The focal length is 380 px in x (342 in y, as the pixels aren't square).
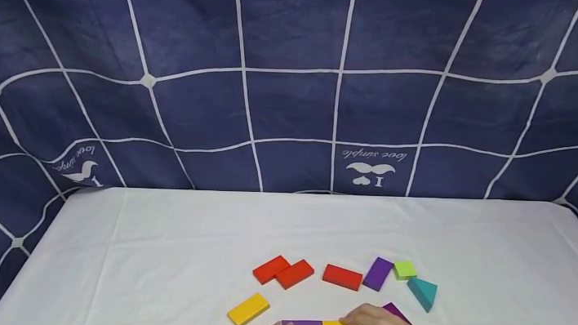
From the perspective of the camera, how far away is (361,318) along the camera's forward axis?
498mm

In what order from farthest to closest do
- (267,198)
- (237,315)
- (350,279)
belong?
(267,198)
(350,279)
(237,315)

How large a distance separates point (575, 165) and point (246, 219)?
600mm

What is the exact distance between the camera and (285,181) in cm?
81.3

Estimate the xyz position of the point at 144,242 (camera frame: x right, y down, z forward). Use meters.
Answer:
(-0.268, 0.164, 0.665)

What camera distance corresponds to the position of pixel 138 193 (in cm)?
77.1

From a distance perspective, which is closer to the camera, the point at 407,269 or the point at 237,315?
the point at 237,315

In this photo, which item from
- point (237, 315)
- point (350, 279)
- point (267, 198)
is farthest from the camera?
point (267, 198)

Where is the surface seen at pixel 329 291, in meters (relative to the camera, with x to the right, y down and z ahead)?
(0.065, 0.229, 0.586)

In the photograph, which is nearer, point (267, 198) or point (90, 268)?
point (90, 268)

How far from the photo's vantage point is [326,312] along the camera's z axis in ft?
1.813

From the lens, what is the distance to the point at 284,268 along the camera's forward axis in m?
0.613

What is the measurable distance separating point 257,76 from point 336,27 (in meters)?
0.149

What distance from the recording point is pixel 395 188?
0.766 metres

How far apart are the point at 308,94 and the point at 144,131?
298 mm

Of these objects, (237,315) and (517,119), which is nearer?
(237,315)

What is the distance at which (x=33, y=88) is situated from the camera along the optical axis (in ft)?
1.957

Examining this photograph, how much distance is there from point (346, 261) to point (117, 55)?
19.65 inches

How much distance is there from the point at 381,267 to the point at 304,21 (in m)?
0.438

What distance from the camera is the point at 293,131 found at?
0.700 m

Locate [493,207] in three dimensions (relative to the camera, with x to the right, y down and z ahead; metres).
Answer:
(0.401, 0.101, 0.760)

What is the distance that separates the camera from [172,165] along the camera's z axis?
2.442ft

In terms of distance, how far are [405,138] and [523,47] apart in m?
0.218
